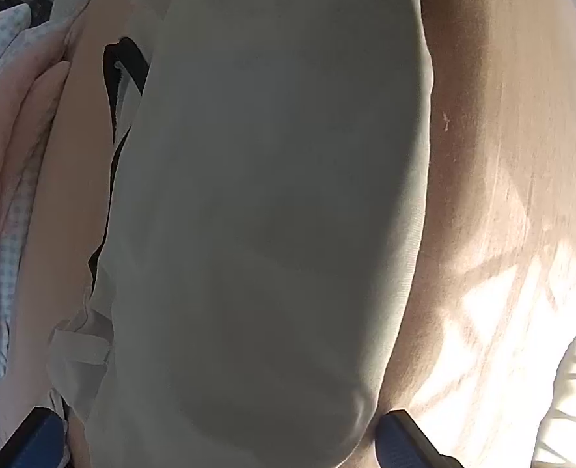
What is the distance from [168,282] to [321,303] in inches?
2.22

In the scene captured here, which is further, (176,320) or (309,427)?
(176,320)

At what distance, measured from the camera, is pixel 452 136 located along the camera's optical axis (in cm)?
10.7

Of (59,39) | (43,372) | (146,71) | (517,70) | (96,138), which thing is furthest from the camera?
(59,39)

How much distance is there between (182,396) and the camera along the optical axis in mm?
110

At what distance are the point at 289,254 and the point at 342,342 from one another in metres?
0.024

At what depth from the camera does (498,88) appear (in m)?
0.110

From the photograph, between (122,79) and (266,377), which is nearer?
(266,377)

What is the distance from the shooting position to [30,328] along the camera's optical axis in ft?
1.882

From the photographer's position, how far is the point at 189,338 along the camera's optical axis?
0.112 meters

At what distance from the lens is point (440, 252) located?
0.353ft

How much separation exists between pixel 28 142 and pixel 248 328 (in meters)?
0.841

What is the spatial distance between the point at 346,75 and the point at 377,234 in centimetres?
3.9

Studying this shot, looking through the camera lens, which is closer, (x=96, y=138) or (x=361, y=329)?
(x=361, y=329)

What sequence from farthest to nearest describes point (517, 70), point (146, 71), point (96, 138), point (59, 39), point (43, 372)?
1. point (59, 39)
2. point (43, 372)
3. point (96, 138)
4. point (146, 71)
5. point (517, 70)

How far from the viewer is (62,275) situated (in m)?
0.423

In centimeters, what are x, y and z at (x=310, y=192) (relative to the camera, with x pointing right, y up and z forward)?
(0.6, 1.0, 9.5)

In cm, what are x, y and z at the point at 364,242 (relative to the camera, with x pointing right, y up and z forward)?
(1.7, -0.2, 8.8)

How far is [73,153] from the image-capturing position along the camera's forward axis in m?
0.486

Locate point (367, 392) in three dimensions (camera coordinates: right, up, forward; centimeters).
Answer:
(1.9, -3.6, 8.6)

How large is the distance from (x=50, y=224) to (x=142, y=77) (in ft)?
1.442

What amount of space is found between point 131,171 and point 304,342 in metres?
0.110

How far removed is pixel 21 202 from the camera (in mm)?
754
